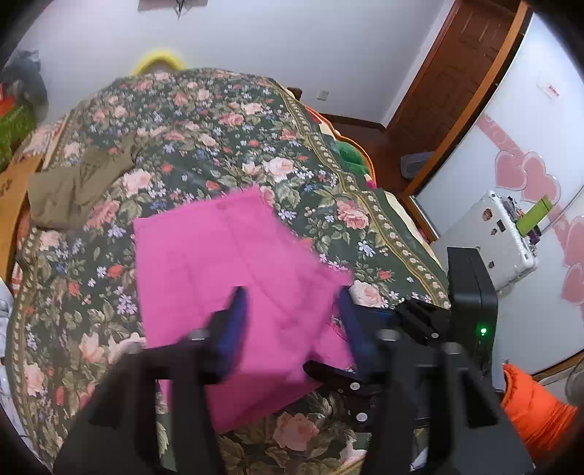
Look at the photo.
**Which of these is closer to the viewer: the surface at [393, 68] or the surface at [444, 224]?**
Going with the surface at [444, 224].

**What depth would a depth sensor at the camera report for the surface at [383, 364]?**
The camera is 6.8 cm from the surface at [383, 364].

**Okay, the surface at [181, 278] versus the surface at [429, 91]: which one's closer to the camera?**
The surface at [181, 278], it seems.

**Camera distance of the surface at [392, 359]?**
Close to 6.5 cm.

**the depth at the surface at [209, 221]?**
25.7 cm or so.

